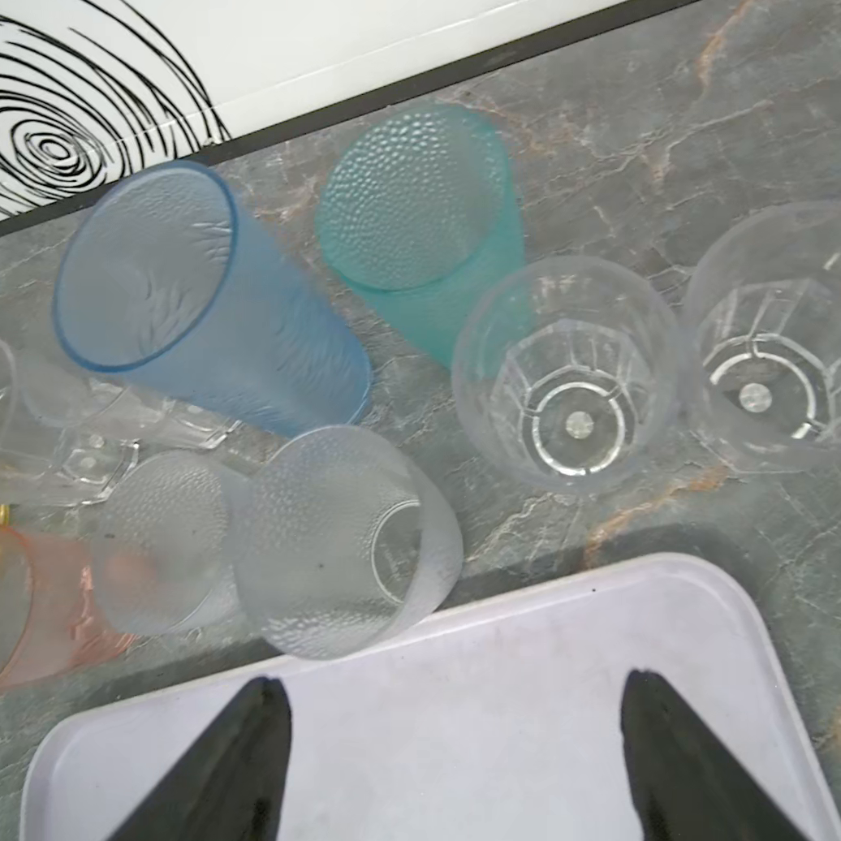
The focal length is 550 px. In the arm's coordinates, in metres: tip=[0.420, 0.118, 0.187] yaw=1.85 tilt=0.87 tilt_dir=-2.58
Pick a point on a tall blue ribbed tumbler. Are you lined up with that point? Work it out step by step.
Tall blue ribbed tumbler: at (206, 326)
Going straight down, the gripper lands at: (561, 642)
Error right in the image ≈ -0.100 m
Error up in the image ≈ 0.101 m
Image right, in the arm's axes = (cos(yaw), sin(yaw)) = (cos(1.85), sin(1.85)) = (-0.276, 0.961)
Image up, in the arm's axes = (-sin(yaw), cos(yaw)) = (-0.961, -0.276)
Move = error right × image right + error up × image up = -0.100 × (-0.276, 0.961) + 0.101 × (-0.961, -0.276) = (-0.069, -0.124) m
Goal = tip + move = (0.420, 0.118) + (-0.069, -0.124) = (0.351, -0.006) m
Length of the move = √((-0.069)² + (-0.124)²) = 0.142 m
Lined up (within 0.02 m)? 0.142 ≥ 0.02, so no
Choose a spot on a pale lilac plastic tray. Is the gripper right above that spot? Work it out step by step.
Pale lilac plastic tray: at (455, 752)
Going straight down, the gripper lands at: (561, 642)
Error right in the image ≈ -0.051 m
Error up in the image ≈ -0.044 m
Image right, in the arm's axes = (cos(yaw), sin(yaw)) = (cos(1.85), sin(1.85)) = (-0.276, 0.961)
Image up, in the arm's axes = (-sin(yaw), cos(yaw)) = (-0.961, -0.276)
Move = error right × image right + error up × image up = -0.051 × (-0.276, 0.961) + (-0.044) × (-0.961, -0.276) = (0.056, -0.037) m
Goal = tip + move = (0.420, 0.118) + (0.056, -0.037) = (0.476, 0.081) m
Length of the move = √(0.056² + (-0.037)²) = 0.067 m
Lined up (within 0.02 m)? 0.067 ≥ 0.02, so no
